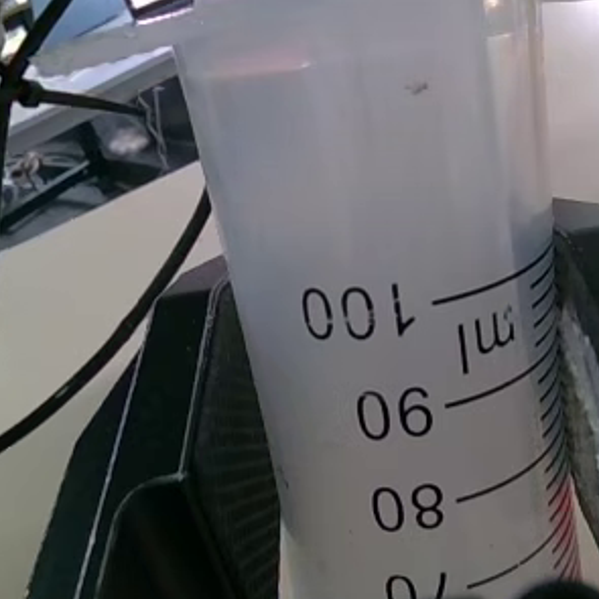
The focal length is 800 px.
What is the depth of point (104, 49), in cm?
7.0
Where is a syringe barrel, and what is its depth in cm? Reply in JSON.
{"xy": [366, 108], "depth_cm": 6.7}
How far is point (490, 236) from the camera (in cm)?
7.1
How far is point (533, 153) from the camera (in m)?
0.074
